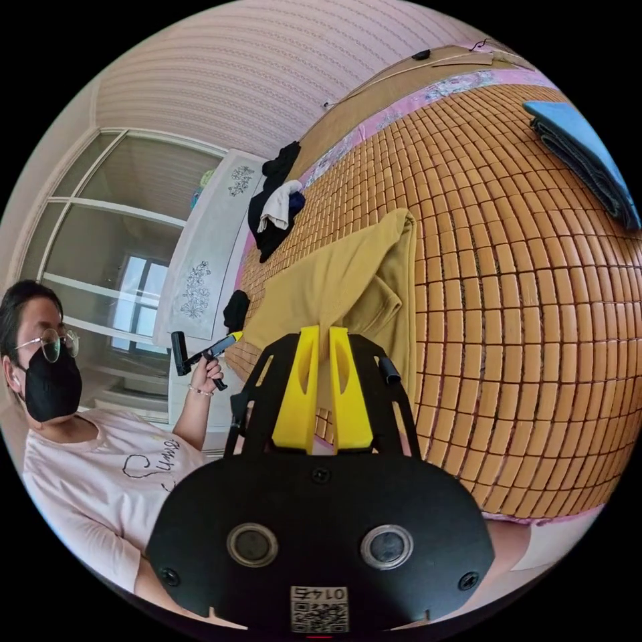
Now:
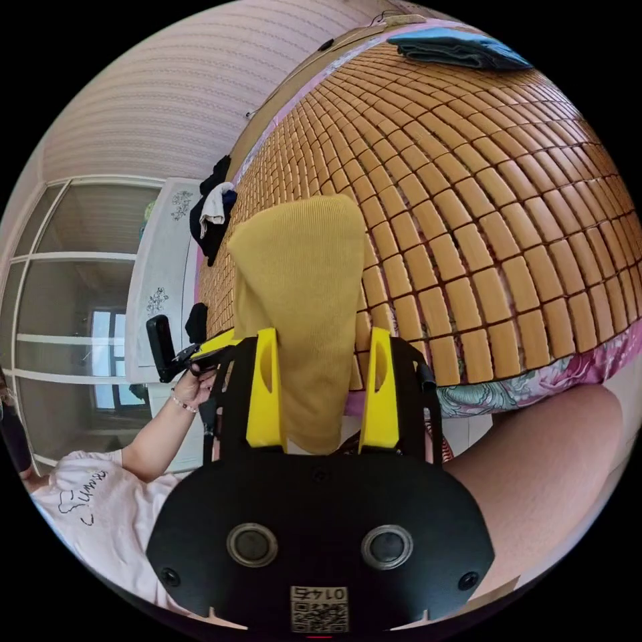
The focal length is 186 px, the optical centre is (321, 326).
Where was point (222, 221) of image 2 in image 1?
[285, 226]
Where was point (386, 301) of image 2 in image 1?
[428, 436]
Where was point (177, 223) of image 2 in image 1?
[233, 199]
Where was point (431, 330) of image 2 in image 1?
[445, 468]
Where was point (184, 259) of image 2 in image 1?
[233, 237]
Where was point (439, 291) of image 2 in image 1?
[463, 451]
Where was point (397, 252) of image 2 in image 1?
[453, 409]
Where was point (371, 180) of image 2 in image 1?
[465, 321]
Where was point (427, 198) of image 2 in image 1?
[498, 380]
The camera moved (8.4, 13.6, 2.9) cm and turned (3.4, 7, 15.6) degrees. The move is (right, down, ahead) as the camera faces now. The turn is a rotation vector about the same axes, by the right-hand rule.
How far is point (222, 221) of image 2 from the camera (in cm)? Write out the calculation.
In image 1: (285, 226)
Lens distortion: too large to triangulate
Estimated depth ≈ 61.5 cm
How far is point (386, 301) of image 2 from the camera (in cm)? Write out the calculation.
In image 1: (428, 436)
Lens distortion: too large to triangulate
Estimated depth ≈ 17.1 cm
